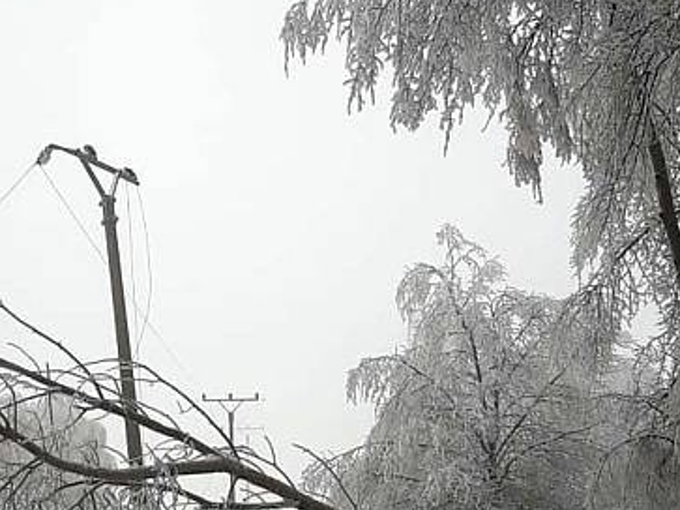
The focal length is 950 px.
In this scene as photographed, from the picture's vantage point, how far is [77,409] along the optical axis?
14.3ft

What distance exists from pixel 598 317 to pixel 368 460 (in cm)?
454

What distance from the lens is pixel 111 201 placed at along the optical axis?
39.1 ft

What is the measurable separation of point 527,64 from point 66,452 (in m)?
3.00

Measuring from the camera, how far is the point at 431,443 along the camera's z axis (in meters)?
10.8

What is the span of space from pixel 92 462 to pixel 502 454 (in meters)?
7.10

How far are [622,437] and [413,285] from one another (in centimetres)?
700

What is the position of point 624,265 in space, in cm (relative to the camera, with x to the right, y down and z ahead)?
(184, 7, 663)

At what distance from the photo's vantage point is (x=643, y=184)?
5.98 meters

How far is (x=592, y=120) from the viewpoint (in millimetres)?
5027

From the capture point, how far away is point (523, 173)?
19.9ft

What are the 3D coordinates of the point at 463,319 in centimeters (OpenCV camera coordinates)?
(150, 82, 1229)

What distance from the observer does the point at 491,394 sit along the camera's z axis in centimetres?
1133

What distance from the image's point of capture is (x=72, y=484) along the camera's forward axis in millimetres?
4283

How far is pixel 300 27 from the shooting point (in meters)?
5.10

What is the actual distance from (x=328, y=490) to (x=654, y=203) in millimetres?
6386

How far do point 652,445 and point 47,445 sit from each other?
332cm

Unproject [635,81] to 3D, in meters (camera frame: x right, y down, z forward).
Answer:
(1.30, -0.77, 4.53)
